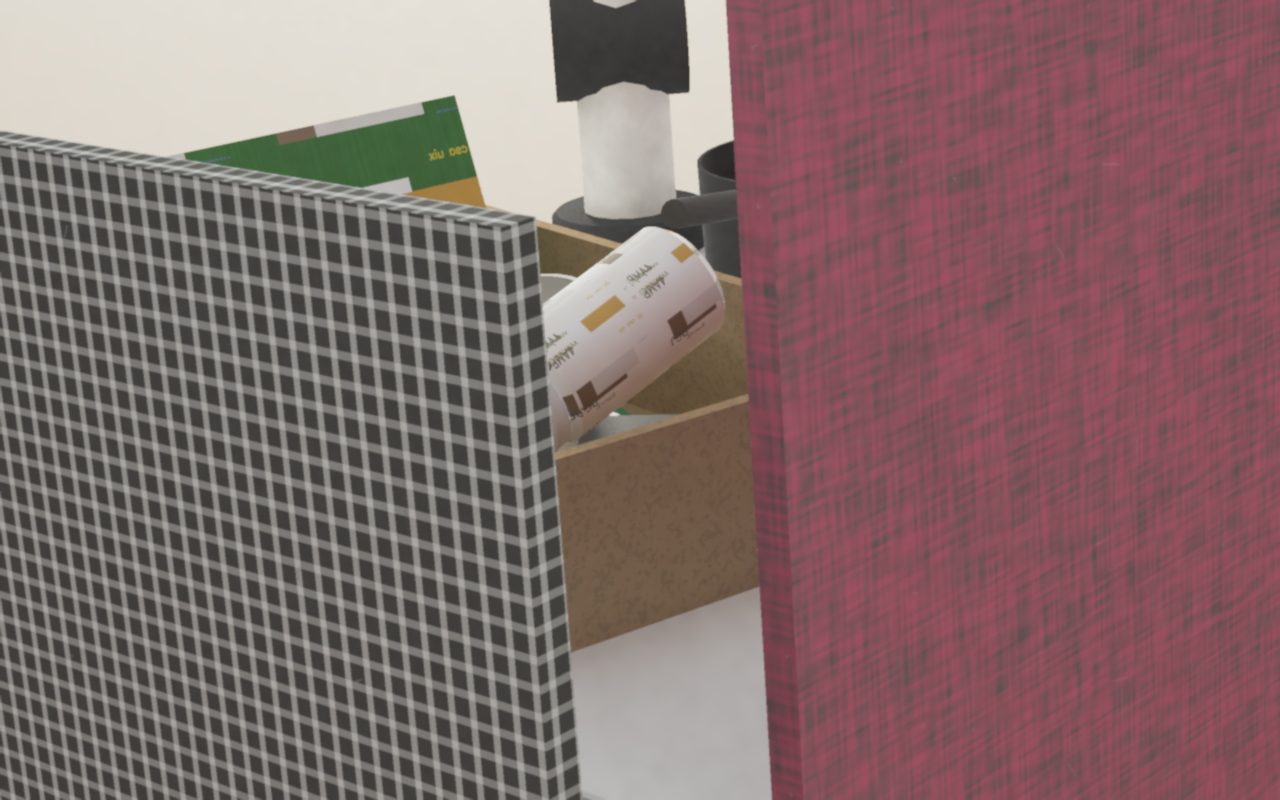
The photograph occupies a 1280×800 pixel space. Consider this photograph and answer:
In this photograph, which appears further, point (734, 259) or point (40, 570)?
point (734, 259)

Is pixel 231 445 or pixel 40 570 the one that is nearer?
pixel 231 445

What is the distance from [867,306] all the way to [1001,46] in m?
0.155

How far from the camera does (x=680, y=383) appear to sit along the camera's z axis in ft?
6.738

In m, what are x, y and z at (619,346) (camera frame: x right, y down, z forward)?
(-0.013, -0.033, 1.762)

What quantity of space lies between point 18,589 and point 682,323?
485 millimetres

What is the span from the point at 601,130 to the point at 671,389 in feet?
1.555

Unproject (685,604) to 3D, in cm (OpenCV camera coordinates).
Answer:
(2.7, 12.3, 173.3)

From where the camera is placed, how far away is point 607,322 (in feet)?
5.781

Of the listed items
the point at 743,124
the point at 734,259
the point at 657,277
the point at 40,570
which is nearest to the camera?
the point at 743,124

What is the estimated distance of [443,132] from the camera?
2108 millimetres

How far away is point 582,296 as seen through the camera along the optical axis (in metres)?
1.773

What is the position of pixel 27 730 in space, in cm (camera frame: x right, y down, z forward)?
(-32.1, 17.3, 151.0)

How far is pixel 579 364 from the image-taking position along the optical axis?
174.9cm

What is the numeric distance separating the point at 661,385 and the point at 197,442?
765 mm

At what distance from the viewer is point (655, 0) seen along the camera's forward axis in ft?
8.010

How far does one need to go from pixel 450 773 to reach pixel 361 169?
85.7 cm

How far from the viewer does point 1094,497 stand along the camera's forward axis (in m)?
1.546

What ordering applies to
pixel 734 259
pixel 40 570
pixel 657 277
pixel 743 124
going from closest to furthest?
pixel 743 124, pixel 40 570, pixel 657 277, pixel 734 259

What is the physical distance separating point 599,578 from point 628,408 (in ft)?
1.397

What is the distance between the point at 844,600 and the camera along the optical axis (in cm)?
138.7

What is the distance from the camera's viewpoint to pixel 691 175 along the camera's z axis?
15.871ft
